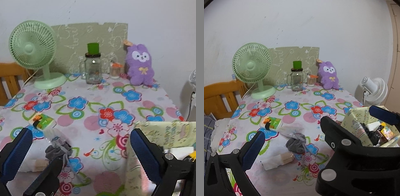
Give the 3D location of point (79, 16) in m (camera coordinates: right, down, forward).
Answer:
(-0.081, -0.415, 0.545)

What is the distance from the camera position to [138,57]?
22.31 inches

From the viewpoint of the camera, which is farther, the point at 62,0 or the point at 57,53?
the point at 57,53

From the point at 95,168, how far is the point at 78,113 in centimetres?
20.5

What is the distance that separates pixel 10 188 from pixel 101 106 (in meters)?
0.380

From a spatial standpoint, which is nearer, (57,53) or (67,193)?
(67,193)

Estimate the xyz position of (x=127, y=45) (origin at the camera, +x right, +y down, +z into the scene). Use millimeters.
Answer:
(157, -268, 603)

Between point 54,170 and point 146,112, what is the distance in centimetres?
38.6

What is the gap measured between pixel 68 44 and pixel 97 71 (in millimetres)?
234

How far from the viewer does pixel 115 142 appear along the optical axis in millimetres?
316

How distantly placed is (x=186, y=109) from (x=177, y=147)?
79.6cm

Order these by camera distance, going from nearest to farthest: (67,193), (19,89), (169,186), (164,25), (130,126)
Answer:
(169,186), (67,193), (130,126), (164,25), (19,89)

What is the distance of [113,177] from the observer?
23.3cm

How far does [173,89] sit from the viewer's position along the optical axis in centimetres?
76.1

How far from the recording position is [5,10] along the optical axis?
470mm

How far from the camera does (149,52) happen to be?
0.643 meters

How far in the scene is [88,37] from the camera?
0.609 m

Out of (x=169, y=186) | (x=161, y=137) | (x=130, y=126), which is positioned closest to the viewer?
(x=169, y=186)

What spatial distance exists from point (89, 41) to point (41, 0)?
0.361 m

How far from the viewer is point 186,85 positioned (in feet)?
2.437

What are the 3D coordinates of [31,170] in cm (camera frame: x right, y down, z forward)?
(-14.5, 16.9, 22.5)

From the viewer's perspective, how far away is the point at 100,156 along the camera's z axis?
28.0 cm
